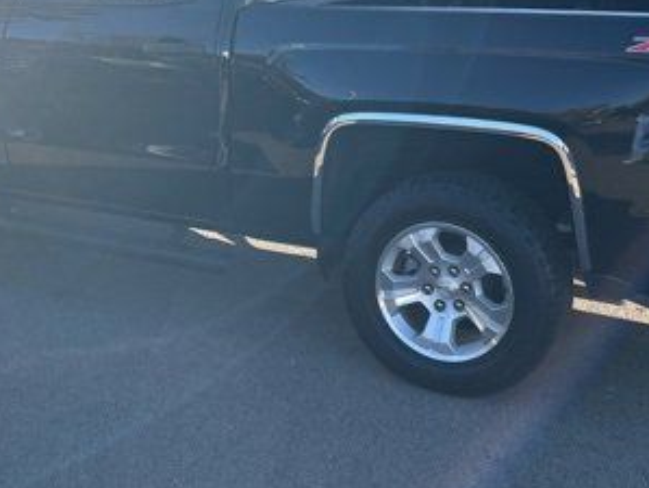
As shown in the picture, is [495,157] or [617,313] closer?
[495,157]

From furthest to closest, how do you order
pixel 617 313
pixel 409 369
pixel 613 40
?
pixel 617 313, pixel 409 369, pixel 613 40

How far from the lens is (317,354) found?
4412mm

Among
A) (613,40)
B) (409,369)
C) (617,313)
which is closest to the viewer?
(613,40)

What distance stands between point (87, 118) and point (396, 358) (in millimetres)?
1738

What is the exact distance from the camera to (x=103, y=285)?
5.18m

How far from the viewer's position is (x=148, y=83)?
4288mm

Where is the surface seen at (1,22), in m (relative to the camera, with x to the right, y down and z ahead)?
(-1.52, -1.04, 4.62)

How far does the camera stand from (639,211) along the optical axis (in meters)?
3.58

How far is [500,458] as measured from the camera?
11.8 ft

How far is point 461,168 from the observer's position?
3.95 meters

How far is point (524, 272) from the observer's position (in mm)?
3781

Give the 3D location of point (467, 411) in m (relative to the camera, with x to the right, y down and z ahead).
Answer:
(0.55, 0.63, 3.95)

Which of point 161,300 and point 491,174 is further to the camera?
point 161,300

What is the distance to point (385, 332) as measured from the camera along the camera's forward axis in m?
4.10

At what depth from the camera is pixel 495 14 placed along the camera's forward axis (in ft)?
11.8

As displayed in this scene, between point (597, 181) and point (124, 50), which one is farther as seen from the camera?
point (124, 50)

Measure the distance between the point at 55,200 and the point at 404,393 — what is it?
195 cm

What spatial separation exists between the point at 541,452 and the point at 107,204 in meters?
2.24

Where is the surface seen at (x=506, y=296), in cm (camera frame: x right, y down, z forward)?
(69, 19, 391)

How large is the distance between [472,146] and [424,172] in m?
0.25

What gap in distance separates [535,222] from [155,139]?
1664mm

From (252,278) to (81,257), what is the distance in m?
1.04
